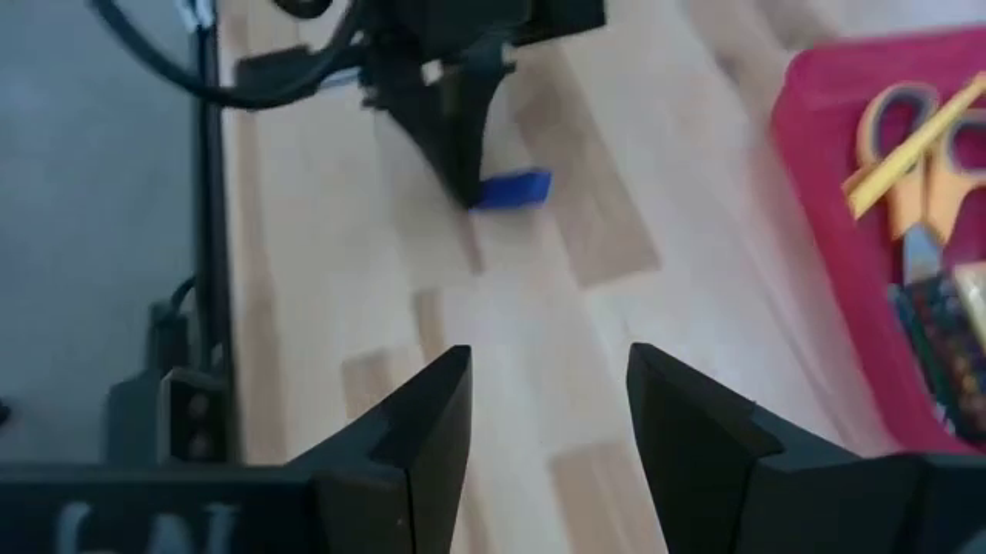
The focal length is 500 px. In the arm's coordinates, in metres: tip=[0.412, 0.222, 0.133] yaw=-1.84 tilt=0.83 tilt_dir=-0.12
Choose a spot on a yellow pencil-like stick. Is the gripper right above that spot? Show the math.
Yellow pencil-like stick: at (888, 171)
Where the gripper would land: (565, 453)
Gap right in the image ≈ 0.179 m
Gap up in the image ≈ 0.134 m
Image right, in the arm's axes = (cos(yaw), sin(yaw)) = (cos(-1.84), sin(-1.84)) = (-0.266, -0.964)
Image up, in the arm's axes = (-sin(yaw), cos(yaw)) = (0.964, -0.266)
Move = gap right · image right + gap up · image up = 0.179 · (-0.266, -0.964) + 0.134 · (0.964, -0.266) = (0.082, -0.208) m
Target = tip + move = (0.412, 0.222) + (0.082, -0.208) = (0.494, 0.014) m
Length of the move = √(0.082² + (-0.208)²) = 0.224 m
Lined up (within 0.02 m)? 0.224 ≥ 0.02, so no
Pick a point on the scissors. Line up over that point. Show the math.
Scissors: at (926, 194)
Where the gripper would land: (565, 453)
Gap right in the image ≈ 0.198 m
Gap up in the image ≈ 0.124 m
Image right, in the arm's axes = (cos(yaw), sin(yaw)) = (cos(-1.84), sin(-1.84)) = (-0.266, -0.964)
Image up, in the arm's axes = (-sin(yaw), cos(yaw)) = (0.964, -0.266)
Move = gap right · image right + gap up · image up = 0.198 · (-0.266, -0.964) + 0.124 · (0.964, -0.266) = (0.067, -0.224) m
Target = tip + move = (0.412, 0.222) + (0.067, -0.224) = (0.479, -0.002) m
Length of the move = √(0.067² + (-0.224)²) = 0.234 m
Lined up already (within 0.02 m)? 0.234 ≥ 0.02, so no
